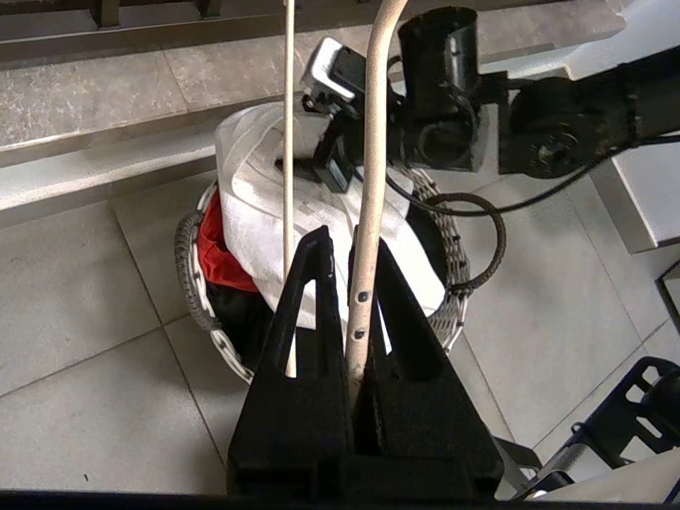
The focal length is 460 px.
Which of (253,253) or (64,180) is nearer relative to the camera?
(253,253)

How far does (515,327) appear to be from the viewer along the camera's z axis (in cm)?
114.8

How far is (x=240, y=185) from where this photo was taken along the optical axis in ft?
1.54

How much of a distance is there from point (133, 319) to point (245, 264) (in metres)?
0.37

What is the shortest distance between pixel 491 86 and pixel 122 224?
62.9cm

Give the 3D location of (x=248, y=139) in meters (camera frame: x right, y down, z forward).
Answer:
(-0.092, -0.116, 0.458)

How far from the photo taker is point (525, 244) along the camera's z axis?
1.22 metres

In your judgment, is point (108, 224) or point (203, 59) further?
point (108, 224)

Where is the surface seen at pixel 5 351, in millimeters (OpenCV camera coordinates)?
(-488, 141, 632)

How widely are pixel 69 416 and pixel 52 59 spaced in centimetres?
49.3

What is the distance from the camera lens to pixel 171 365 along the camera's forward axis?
740 mm

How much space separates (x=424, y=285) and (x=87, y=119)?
432mm

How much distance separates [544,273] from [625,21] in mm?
656

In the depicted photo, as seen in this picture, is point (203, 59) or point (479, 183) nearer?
point (203, 59)

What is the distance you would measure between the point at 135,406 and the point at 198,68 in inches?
20.16

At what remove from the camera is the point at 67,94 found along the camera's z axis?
1.650ft

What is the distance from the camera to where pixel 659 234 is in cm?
139.0

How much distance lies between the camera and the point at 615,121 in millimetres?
337

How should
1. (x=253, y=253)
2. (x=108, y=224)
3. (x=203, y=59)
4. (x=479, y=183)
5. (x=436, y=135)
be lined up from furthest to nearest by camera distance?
(x=479, y=183) → (x=108, y=224) → (x=203, y=59) → (x=253, y=253) → (x=436, y=135)

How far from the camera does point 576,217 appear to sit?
135.1 centimetres

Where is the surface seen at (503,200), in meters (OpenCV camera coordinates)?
(0.423, -0.143, 1.244)

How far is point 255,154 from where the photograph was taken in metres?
0.47

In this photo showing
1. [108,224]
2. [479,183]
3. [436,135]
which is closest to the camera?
[436,135]
